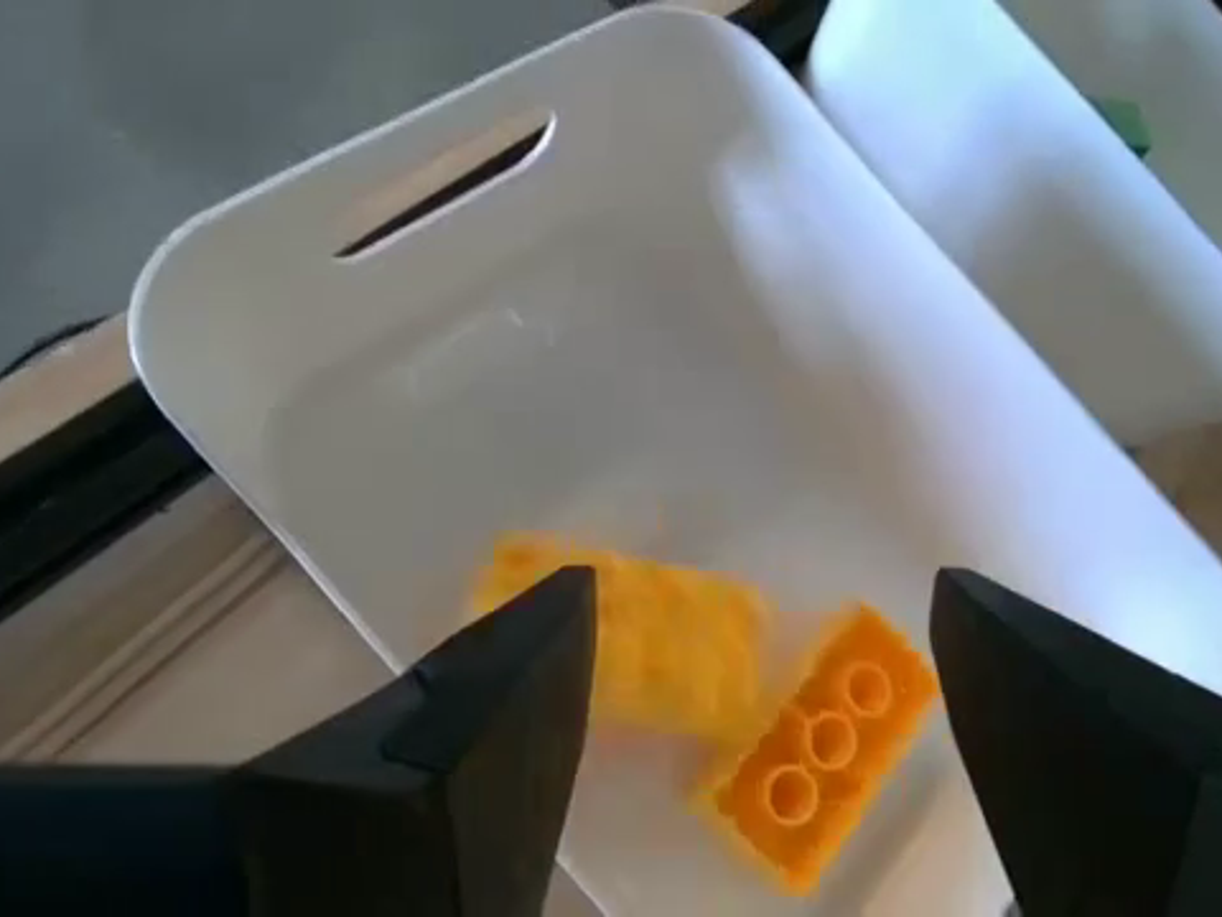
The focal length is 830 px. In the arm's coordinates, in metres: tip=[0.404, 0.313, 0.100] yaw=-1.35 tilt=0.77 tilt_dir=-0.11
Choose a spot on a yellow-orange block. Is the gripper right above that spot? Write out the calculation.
Yellow-orange block: at (678, 615)
Going straight down, the gripper lands at: (640, 682)
Offset right in the image ≈ 0.008 m
Offset up in the image ≈ 0.016 m
Image right, in the arm's axes = (cos(yaw), sin(yaw)) = (cos(-1.35), sin(-1.35)) = (0.219, -0.976)
Image up, in the arm's axes = (-sin(yaw), cos(yaw)) = (0.976, 0.219)
Move = offset right * image right + offset up * image up = 0.008 * (0.219, -0.976) + 0.016 * (0.976, 0.219) = (0.017, -0.004) m
Goal = tip + move = (0.404, 0.313) + (0.017, -0.004) = (0.421, 0.309) m
Distance to move = sqrt(0.017^2 + (-0.004)^2) = 0.017 m
Lined up (within 0.02 m)? 0.017 < 0.02, so yes
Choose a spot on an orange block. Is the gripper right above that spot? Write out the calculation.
Orange block: at (790, 793)
Going straight down, the gripper lands at: (640, 682)
Offset right in the image ≈ 0.036 m
Offset up in the image ≈ -0.022 m
Image right, in the arm's axes = (cos(yaw), sin(yaw)) = (cos(-1.35), sin(-1.35)) = (0.219, -0.976)
Image up, in the arm's axes = (-sin(yaw), cos(yaw)) = (0.976, 0.219)
Move = offset right * image right + offset up * image up = 0.036 * (0.219, -0.976) + (-0.022) * (0.976, 0.219) = (-0.014, -0.040) m
Goal = tip + move = (0.404, 0.313) + (-0.014, -0.040) = (0.390, 0.273) m
Distance to move = sqrt((-0.014)^2 + (-0.040)^2) = 0.042 m
Lined up (within 0.02 m)? 0.042 >= 0.02, so no
